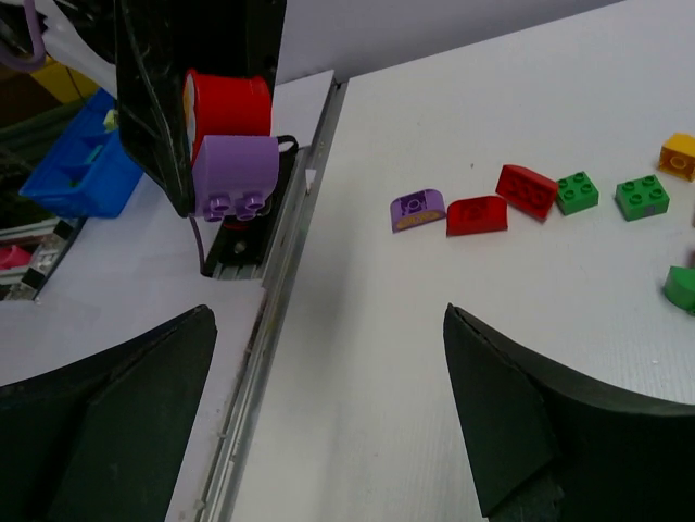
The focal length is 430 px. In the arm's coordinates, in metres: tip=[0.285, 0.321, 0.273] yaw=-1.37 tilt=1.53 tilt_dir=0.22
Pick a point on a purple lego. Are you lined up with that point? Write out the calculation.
Purple lego: at (416, 209)
Going straight down, the gripper lands at: (456, 464)
Error right in the image: about -0.004 m
Error up in the image: about 0.260 m
Image right, in the arm's axes = (cos(yaw), sin(yaw)) = (cos(-1.37), sin(-1.37)) = (0.199, -0.980)
Image up, in the arm's axes = (-sin(yaw), cos(yaw)) = (0.980, 0.199)
Move = error right * image right + error up * image up = -0.004 * (0.199, -0.980) + 0.260 * (0.980, 0.199) = (0.254, 0.056) m
Target = tip + move = (0.285, 0.321) + (0.254, 0.056) = (0.539, 0.377) m
Length of the move = sqrt(0.254^2 + 0.056^2) = 0.260 m
Lined up (within 0.02 m)? 0.260 >= 0.02, so no
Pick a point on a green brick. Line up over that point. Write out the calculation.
Green brick: at (641, 198)
Going straight down, the gripper lands at: (456, 464)
Error right in the image: about 0.197 m
Error up in the image: about 0.197 m
Image right, in the arm's axes = (cos(yaw), sin(yaw)) = (cos(-1.37), sin(-1.37)) = (0.199, -0.980)
Image up, in the arm's axes = (-sin(yaw), cos(yaw)) = (0.980, 0.199)
Move = error right * image right + error up * image up = 0.197 * (0.199, -0.980) + 0.197 * (0.980, 0.199) = (0.232, -0.154) m
Target = tip + move = (0.285, 0.321) + (0.232, -0.154) = (0.517, 0.167) m
Length of the move = sqrt(0.232^2 + (-0.154)^2) = 0.278 m
Already lined up (within 0.02 m)? 0.278 >= 0.02, so no
